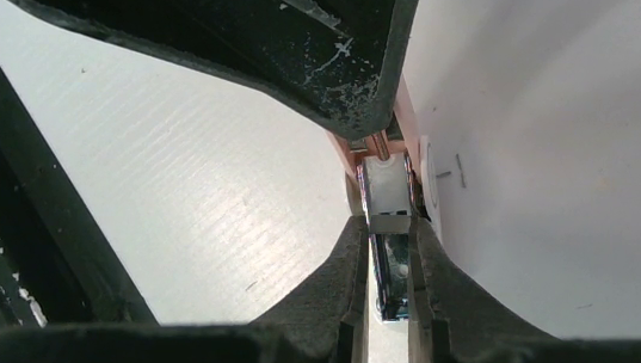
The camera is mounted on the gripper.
* **depth reading for the spot at (639, 305) (centimetres):** 15.3
* **the spot at (597, 271) or the spot at (332, 215) in front:** spot at (597, 271)
* **the spot at (419, 235) depth value (centimetres):** 12.1
